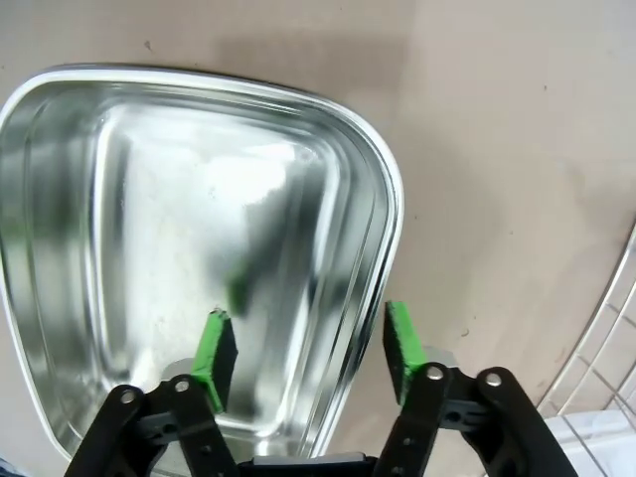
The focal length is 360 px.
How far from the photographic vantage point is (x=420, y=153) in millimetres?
137

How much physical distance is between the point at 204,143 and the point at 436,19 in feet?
0.349

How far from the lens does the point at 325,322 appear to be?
153mm

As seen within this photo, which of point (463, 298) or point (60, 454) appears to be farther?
point (60, 454)

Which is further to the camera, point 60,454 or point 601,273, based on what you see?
point 60,454

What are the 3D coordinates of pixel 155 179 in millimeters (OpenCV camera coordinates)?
(-69, -27, 137)

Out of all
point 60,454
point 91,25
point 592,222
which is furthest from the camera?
point 60,454

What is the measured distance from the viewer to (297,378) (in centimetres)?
16.8

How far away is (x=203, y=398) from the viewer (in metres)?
0.088

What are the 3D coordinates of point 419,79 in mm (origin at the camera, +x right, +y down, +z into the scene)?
(38, -65, 128)

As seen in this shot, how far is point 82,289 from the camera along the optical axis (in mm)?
150

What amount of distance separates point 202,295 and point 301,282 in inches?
1.77

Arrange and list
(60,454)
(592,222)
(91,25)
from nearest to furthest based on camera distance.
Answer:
(91,25) → (592,222) → (60,454)

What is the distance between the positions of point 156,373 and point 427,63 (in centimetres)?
19.3

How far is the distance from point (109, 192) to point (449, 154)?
0.477ft

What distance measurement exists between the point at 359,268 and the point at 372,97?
66mm

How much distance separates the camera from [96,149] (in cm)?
13.0

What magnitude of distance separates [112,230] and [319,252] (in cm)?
9.4

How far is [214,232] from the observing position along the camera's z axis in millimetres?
145

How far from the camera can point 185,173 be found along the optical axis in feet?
0.449

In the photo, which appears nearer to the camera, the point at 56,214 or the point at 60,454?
the point at 56,214

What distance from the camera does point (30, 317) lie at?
126mm

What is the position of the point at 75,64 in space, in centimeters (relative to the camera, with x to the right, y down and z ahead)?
(-11.0, -8.0, 11.9)
